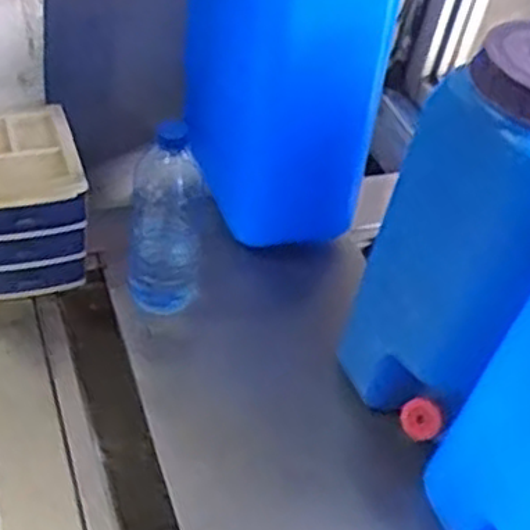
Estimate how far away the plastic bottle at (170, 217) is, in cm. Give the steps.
Edges: (170, 120), (160, 316)
Actual span ≈ 21.9 cm
Span in the image = √((170 − 160)² + (316 − 120)²) = 196 px
Focal length ≈ 870 px
Distance from the camera = focal length × actual span ÷ span in the image = 870 × 21.9 ÷ 196 = 97.2 cm
